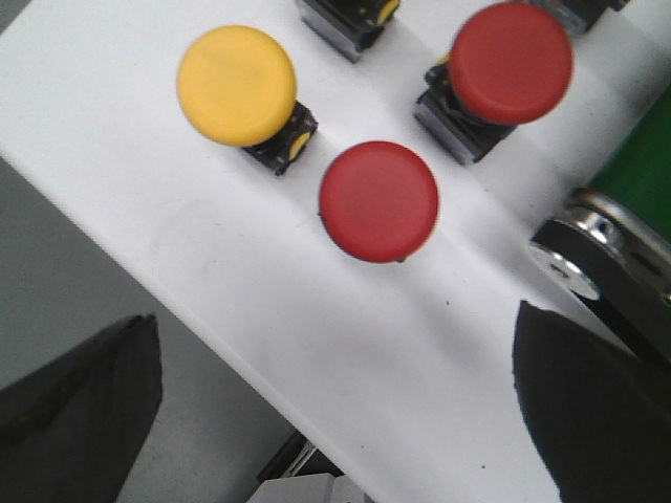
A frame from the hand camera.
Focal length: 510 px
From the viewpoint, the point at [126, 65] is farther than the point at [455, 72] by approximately 7.6 centimeters.
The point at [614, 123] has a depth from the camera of 23.1 centimeters.
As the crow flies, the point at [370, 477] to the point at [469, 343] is 7.3 centimeters.
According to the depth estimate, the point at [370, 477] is 22.8 centimeters from the camera.
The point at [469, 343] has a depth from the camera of 22.9 centimeters.
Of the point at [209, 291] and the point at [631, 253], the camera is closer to the point at [631, 253].
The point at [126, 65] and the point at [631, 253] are 22.1 centimeters apart.
